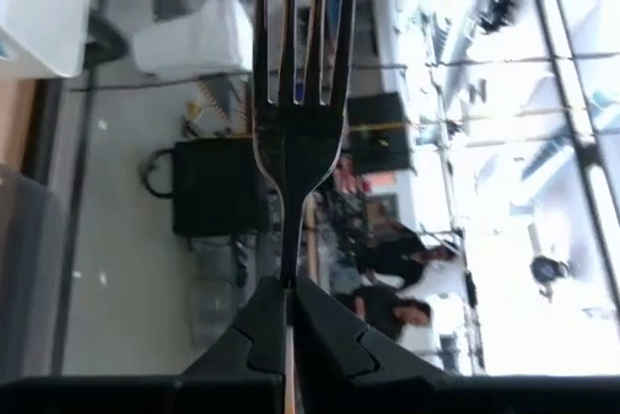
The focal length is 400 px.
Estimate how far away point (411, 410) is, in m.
0.045
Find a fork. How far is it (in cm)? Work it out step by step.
Location: (297, 133)
Endpoints: (253, 141), (340, 145)
Apparent size = sqrt((340 - 253)^2 + (145 - 141)^2) = 87 px
Physical size: about 2.1 cm
Distance from the camera = focal length * physical size / apparent size = 400 * 2.1 / 87 = 9.7 cm
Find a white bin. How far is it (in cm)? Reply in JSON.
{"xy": [0, 38], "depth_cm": 25.4}
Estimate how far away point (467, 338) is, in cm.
333.3
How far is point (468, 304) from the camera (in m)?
3.336
